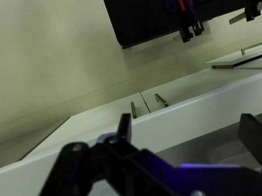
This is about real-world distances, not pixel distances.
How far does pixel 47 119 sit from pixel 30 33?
604 millimetres

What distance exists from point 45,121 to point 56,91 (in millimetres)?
230

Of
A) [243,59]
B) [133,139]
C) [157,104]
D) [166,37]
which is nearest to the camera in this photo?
[133,139]

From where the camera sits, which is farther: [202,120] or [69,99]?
[69,99]

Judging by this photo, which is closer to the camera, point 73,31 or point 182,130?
point 182,130

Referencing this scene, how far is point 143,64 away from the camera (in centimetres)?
144.4

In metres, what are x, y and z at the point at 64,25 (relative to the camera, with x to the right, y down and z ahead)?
(-0.449, -0.496, 1.414)

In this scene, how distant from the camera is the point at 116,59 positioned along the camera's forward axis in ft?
4.736

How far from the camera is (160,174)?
0.268 ft

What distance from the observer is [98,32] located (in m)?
1.419

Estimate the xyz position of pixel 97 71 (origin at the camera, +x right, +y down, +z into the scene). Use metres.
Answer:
(-0.234, -0.186, 1.456)

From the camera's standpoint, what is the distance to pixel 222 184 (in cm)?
8.2

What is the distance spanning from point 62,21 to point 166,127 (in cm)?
119.4

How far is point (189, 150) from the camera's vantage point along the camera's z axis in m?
0.701

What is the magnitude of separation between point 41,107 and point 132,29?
1.172m

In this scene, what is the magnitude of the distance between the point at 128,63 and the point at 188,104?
961 mm

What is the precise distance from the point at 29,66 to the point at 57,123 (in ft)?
1.547

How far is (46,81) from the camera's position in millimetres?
1466

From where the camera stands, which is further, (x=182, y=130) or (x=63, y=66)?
(x=63, y=66)

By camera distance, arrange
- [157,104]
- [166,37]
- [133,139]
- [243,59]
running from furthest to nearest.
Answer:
[166,37]
[243,59]
[157,104]
[133,139]

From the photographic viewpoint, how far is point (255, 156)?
12.8 centimetres

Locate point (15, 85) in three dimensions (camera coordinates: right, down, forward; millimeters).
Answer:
(-805, -87, 1471)

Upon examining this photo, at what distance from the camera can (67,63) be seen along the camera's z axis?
4.760 ft
